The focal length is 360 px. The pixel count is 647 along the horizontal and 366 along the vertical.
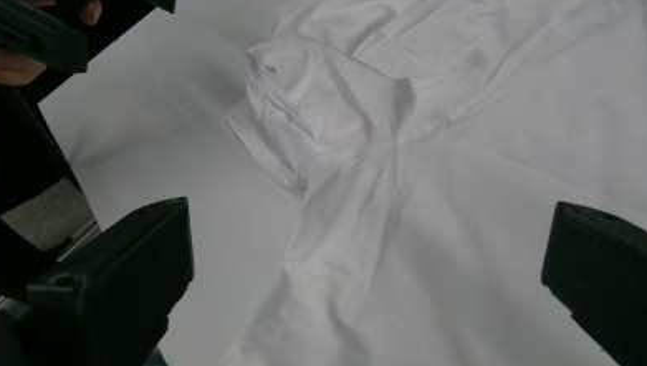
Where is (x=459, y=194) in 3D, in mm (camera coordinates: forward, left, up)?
(234, -89, -8)

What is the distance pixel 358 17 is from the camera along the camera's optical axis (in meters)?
0.343

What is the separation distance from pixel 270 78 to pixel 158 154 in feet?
0.481

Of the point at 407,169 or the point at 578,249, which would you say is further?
the point at 407,169

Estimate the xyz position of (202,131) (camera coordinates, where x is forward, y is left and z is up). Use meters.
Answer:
(0.344, 0.115, 0.049)

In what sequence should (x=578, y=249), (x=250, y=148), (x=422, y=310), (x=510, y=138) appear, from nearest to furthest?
(x=578, y=249) → (x=422, y=310) → (x=510, y=138) → (x=250, y=148)

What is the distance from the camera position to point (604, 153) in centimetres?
21.4

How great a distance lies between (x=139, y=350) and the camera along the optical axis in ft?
0.217

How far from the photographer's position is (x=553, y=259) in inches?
3.33

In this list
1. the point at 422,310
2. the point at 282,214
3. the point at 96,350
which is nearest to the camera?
the point at 96,350

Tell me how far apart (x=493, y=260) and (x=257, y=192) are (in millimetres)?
178

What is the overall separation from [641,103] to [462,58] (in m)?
0.118

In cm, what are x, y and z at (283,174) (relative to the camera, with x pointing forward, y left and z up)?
(28.8, 3.1, 0.7)

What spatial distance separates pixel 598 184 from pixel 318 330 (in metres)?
0.190

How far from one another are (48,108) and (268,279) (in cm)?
39.8

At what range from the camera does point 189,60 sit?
404 millimetres

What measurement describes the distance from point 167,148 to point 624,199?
1.175 ft

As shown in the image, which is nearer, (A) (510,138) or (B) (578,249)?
(B) (578,249)

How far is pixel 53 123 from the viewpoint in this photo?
43.3 cm

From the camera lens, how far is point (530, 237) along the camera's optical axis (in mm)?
207

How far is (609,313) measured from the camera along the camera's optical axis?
0.234 ft

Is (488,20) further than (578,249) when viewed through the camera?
Yes

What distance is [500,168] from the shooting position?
232 mm
